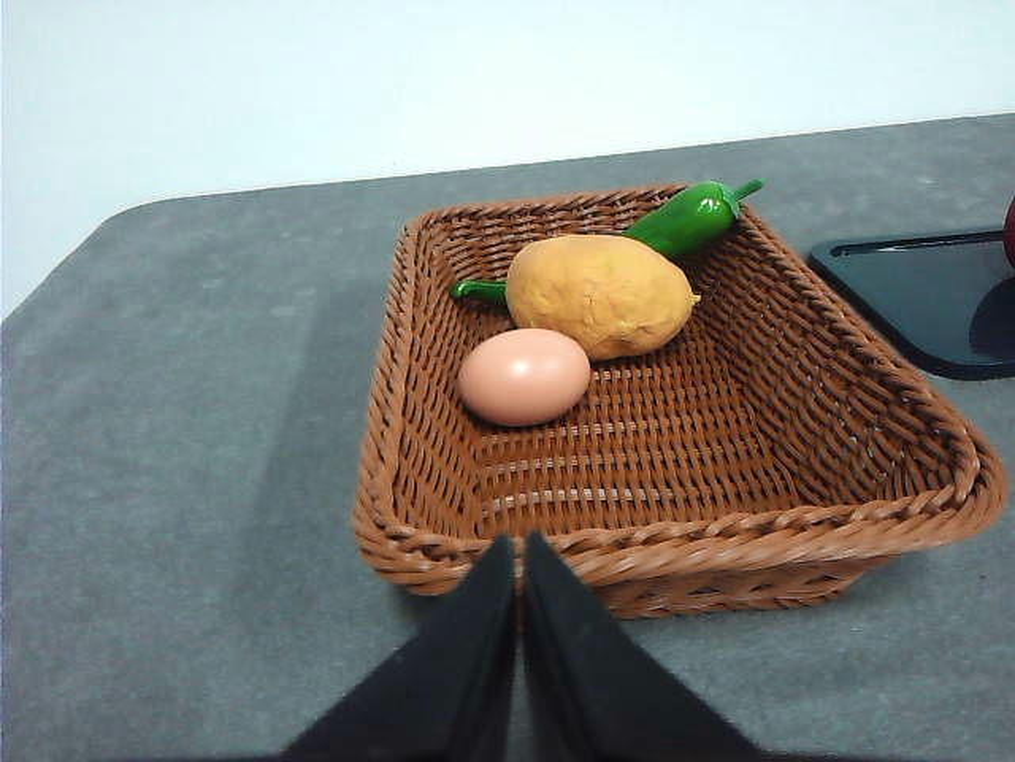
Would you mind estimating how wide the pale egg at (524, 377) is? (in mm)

58 mm

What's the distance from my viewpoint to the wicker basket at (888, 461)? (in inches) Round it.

10 in

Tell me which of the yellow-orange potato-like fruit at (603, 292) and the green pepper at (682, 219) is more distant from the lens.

the green pepper

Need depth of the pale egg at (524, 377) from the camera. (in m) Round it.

0.31 m

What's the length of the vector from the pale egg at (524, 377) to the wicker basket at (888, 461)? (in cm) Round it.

14 cm

